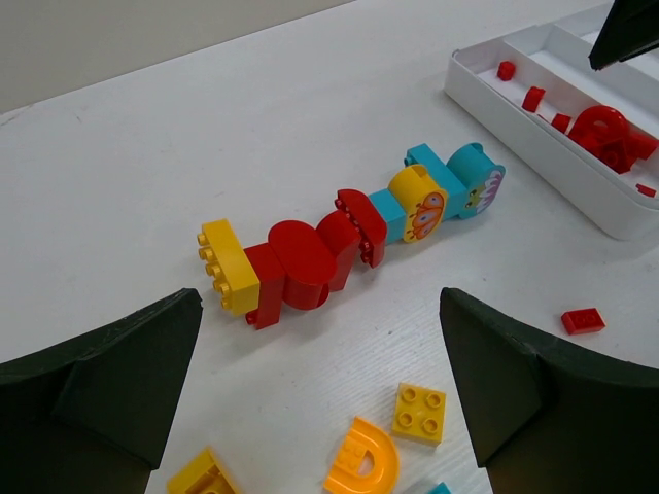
Prompt: Starting a slow downward pan at the top of the picture, which would a viewer see before the other: the yellow brick at pixel (419, 406) or the red block at pixel (582, 321)? Format: JSON
Response: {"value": "the red block"}

Prompt: Is 'go left' good advice for getting the gripper to the yellow brick at pixel (419, 406), judging by the camera view? Format: JSON
Response: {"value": "no"}

Prompt: From the camera's view, which way should the red block at pixel (582, 321) not be slid if it is meant to get closer to the yellow brick at pixel (419, 406) sideways: right or left? Format: JSON
Response: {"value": "right"}

Prompt: If the picture were flipped upside down, would the yellow brick at pixel (419, 406) be above the red block at pixel (582, 321)? Format: JSON
Response: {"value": "yes"}

